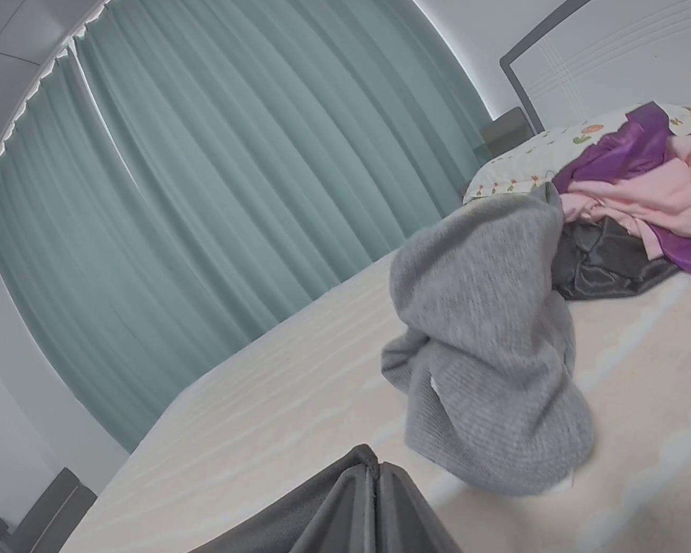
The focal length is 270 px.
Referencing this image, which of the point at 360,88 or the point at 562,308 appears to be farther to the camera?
the point at 360,88

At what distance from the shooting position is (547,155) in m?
0.523

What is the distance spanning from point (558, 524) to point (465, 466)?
0.057 m

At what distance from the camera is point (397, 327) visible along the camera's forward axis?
38.1cm

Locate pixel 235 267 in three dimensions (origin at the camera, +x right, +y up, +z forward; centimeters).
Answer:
(-55.8, 5.8, 137.3)

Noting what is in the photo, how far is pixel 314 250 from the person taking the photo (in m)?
1.349

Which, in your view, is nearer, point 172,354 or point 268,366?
point 268,366

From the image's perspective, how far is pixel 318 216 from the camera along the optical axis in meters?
1.326

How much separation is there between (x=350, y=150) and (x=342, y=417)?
1255mm

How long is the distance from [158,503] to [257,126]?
56.39 inches

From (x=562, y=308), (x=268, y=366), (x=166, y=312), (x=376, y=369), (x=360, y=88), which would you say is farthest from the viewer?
(x=166, y=312)

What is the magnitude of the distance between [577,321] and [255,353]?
34.12 inches

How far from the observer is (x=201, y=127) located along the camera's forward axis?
4.095 ft

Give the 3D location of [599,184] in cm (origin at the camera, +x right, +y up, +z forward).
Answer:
(24.0, 10.1, 20.2)

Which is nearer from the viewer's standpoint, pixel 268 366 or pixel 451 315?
pixel 451 315

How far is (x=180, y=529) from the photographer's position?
214 mm

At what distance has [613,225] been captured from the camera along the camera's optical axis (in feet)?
0.622

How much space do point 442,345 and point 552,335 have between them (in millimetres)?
80

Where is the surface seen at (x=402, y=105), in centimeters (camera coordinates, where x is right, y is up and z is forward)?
(26.3, 84.3, 125.3)

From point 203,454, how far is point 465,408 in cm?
45.8

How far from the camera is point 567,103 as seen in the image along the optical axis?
0.761m

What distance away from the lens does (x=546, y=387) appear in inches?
3.68

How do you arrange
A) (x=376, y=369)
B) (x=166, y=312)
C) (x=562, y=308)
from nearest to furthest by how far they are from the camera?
(x=562, y=308)
(x=376, y=369)
(x=166, y=312)
